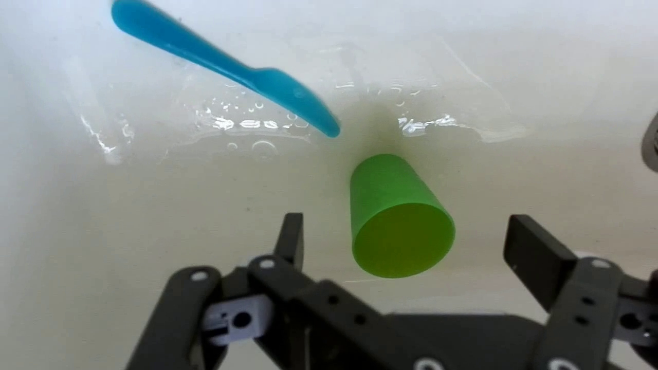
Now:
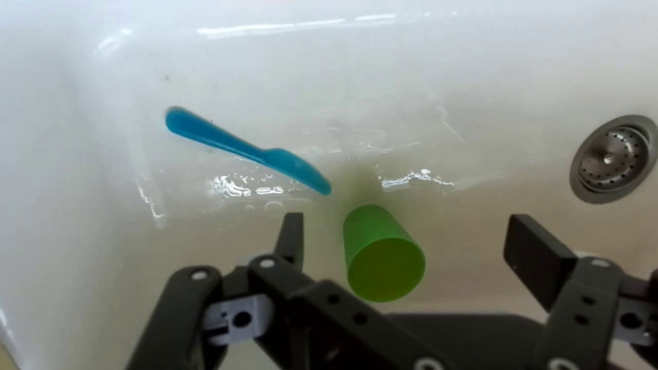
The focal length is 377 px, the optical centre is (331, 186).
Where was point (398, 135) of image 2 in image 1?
[435, 64]
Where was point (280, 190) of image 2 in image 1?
[274, 125]
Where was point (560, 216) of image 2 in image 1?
[613, 184]
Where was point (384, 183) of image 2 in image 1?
[407, 126]
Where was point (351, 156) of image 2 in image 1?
[369, 88]
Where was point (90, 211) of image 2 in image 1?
[4, 136]
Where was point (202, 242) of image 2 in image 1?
[170, 185]
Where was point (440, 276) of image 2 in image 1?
[458, 244]
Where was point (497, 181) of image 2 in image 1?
[549, 135]
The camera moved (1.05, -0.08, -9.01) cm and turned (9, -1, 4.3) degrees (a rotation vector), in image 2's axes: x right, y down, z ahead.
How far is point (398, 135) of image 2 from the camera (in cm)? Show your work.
Match in image 1: (435, 64)
Lens distortion: small
Corrected for the turn = (435, 64) rotated by (-9, 1, -4.3) degrees = (431, 119)
Parallax in x = 431 - 398 = 33 px
Pixels from centre = 431 - 331 = 100 px
Depth = (focal length × move right - pixels from centre × move ahead) / parallax = (377 × 1.05 - 100 × (-9.01)) / 33 = (395.85 - (-901)) / 33 = 1296.85 / 33 = 39.3 cm
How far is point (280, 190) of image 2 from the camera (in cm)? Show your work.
Match in image 1: (274, 125)
Lens distortion: small
Corrected for the turn = (274, 125) rotated by (-9, 1, -4.3) degrees = (279, 189)
Parallax in x = 279 - 280 = -1 px, too small to triangulate
Depth by eye ≈ 39.7 cm
